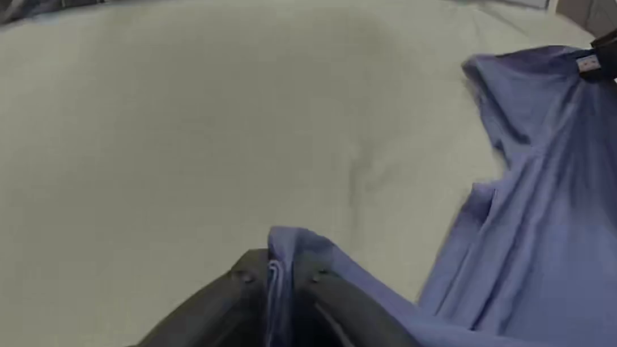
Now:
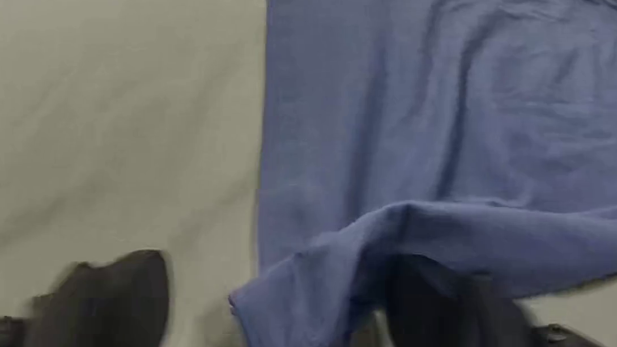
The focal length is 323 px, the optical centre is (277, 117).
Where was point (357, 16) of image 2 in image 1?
hidden
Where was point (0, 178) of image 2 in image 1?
out of view
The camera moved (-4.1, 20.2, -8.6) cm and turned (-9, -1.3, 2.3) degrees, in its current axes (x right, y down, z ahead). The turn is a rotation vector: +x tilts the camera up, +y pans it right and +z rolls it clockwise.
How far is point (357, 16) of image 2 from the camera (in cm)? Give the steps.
In image 1: hidden, so can't triangulate
Estimated depth ≈ 27.3 cm
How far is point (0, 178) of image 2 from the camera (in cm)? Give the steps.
In image 1: out of view, so can't triangulate
Estimated depth ≈ 16.8 cm
